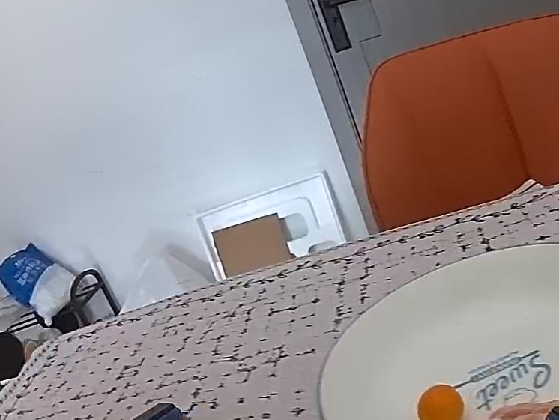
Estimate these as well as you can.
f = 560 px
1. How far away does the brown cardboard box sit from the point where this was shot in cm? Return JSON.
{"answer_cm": 184.8}
